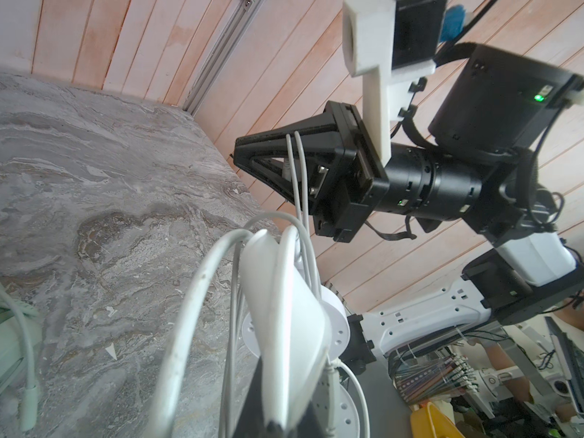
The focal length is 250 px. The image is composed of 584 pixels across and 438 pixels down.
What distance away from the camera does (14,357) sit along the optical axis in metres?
0.17

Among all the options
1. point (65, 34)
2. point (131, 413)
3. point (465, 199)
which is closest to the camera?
point (465, 199)

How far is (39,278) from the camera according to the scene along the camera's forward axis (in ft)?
0.90

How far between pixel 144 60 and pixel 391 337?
821 millimetres

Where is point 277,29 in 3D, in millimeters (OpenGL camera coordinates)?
(-44, 507, -716)

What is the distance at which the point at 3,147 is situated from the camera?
32.8 cm

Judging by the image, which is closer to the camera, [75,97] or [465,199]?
[465,199]

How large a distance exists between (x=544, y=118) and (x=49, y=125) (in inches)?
25.17

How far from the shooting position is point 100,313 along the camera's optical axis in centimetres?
29.8

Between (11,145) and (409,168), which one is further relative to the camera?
(11,145)

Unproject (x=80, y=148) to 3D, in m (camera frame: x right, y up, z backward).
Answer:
(-0.381, 0.118, -0.419)

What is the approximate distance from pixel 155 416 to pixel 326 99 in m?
0.77

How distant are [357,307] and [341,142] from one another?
0.74 meters

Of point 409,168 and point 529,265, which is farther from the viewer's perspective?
point 529,265

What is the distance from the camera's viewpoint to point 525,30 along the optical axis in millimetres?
569

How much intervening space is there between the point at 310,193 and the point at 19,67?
25.04 inches

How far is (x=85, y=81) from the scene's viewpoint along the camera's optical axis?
546mm

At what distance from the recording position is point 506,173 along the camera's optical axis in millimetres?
216

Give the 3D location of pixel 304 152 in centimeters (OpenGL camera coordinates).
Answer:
(0.8, 4.6, -18.4)

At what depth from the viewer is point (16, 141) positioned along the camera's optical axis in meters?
0.35

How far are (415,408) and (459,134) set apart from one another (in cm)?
77.8

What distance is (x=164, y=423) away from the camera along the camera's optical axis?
0.213 ft

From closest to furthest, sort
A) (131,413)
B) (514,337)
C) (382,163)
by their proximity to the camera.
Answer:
1. (382,163)
2. (131,413)
3. (514,337)
